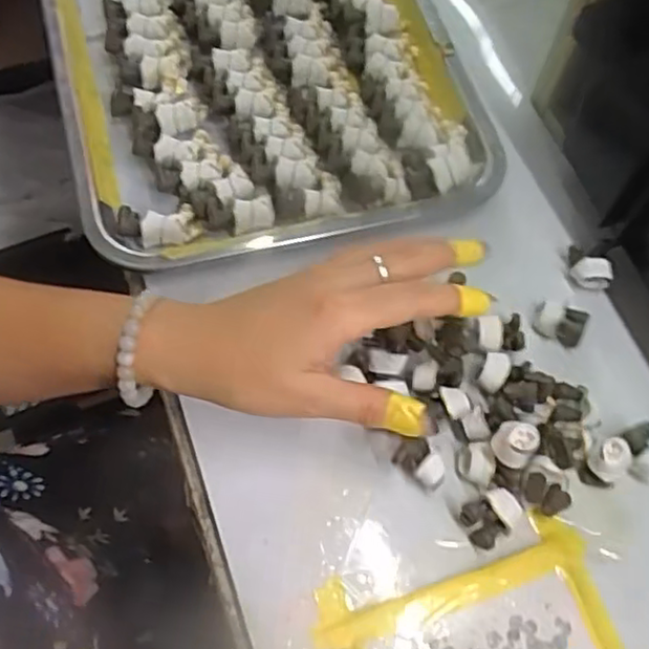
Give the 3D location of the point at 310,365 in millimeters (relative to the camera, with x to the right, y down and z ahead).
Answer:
(-6, 19, 309)

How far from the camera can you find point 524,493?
0.357 metres

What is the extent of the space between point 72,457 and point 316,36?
36.3 cm

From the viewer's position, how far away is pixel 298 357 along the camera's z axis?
309 millimetres

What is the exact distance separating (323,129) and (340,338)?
191 millimetres

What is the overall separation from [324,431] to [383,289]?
0.099 metres

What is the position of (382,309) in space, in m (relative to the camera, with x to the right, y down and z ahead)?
(0.025, -0.005, 0.309)

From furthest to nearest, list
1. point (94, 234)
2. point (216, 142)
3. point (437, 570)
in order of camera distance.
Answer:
point (216, 142) > point (94, 234) > point (437, 570)

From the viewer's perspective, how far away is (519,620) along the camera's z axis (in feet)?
1.104

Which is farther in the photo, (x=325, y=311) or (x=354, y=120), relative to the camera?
(x=354, y=120)

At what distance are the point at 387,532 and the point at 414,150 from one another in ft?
0.785

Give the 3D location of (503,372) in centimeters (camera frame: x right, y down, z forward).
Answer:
(9.9, 2.8, 38.9)

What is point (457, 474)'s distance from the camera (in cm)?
36.9

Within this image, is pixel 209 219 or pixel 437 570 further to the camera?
pixel 209 219

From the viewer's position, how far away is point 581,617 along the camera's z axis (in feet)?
1.123

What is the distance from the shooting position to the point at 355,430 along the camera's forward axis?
1.246 feet

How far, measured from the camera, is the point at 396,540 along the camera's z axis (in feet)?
1.168

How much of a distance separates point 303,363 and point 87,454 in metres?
0.312

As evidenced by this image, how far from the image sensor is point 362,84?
0.476 meters

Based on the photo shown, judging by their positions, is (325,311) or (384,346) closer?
(325,311)

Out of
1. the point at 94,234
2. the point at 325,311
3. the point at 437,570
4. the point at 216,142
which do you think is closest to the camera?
the point at 325,311

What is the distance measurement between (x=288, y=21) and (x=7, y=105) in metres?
0.797

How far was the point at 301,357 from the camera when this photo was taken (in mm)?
309
